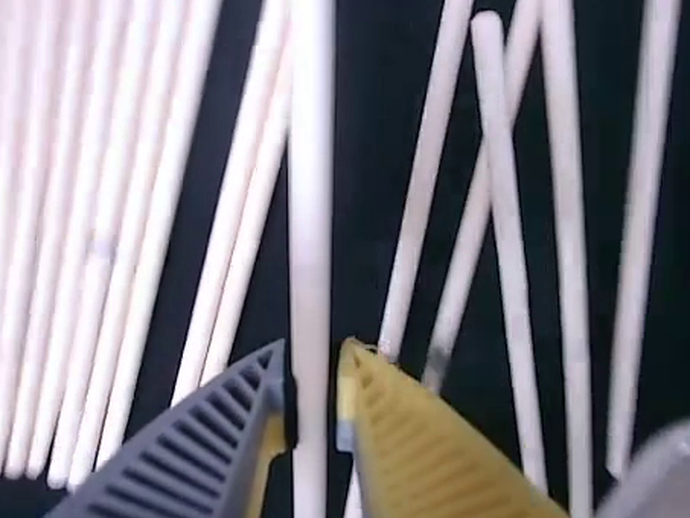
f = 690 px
Determine whether the surface at (468, 395) or the surface at (238, 163) is closer to the camera.
[A] the surface at (238, 163)
[B] the surface at (468, 395)
[A]
Is the surface at (616, 409) nearer the camera than the surface at (603, 23), or is it the reverse?
[A] the surface at (603, 23)
[B] the surface at (616, 409)
[A]
distance from camera to the surface at (485, 93)?
[A] 0.080 m
[B] 0.237 m
[C] 0.047 m
[D] 0.138 m
[D]
